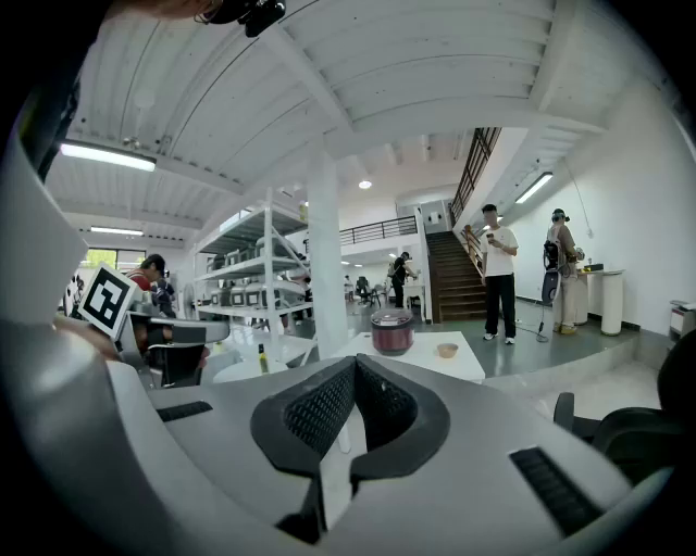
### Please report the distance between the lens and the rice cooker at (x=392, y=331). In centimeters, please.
Around 82 centimeters.

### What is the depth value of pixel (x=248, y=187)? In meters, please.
Around 2.11 meters.

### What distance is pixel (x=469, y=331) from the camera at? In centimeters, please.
Around 223 centimeters.

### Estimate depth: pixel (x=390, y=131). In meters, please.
Around 1.35 meters.

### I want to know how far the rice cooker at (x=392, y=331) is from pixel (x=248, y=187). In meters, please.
Around 2.82 meters.

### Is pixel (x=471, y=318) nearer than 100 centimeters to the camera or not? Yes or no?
No.

